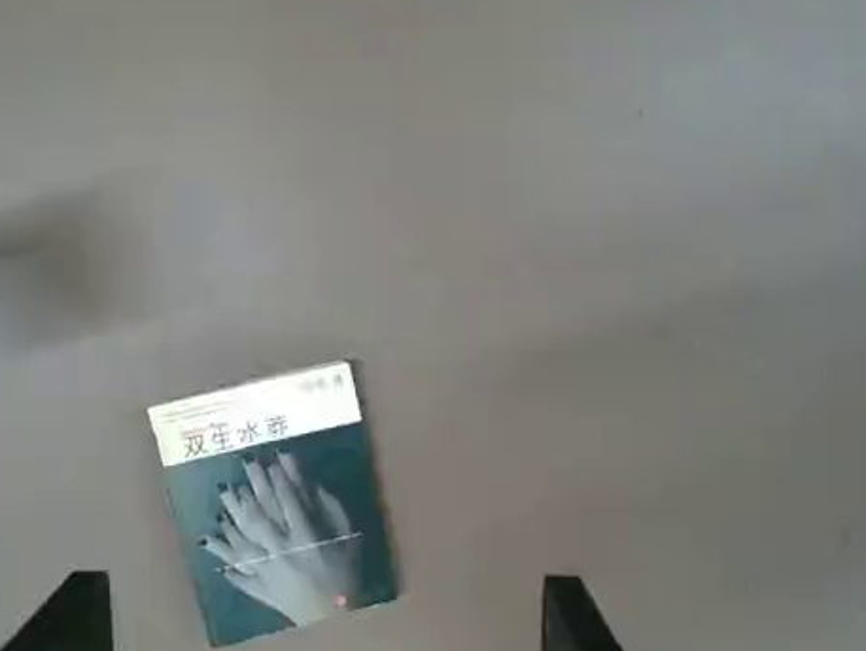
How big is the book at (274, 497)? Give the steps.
True span ≈ 21.1 cm
Opposite edges: (247, 382), (305, 624)
Apparent span = √((305 − 247)² + (624 − 382)²) = 249 px
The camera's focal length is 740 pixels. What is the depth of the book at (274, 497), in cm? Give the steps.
Depth = focal length × true span ÷ apparent span = 740 × 21.1 ÷ 249 = 62.7 cm
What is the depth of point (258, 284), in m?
0.602
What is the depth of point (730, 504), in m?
0.615
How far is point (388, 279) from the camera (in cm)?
59.8
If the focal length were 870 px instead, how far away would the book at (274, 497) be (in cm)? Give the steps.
Depth = focal length × true span ÷ apparent span = 870 × 21.1 ÷ 249 = 73.7 cm
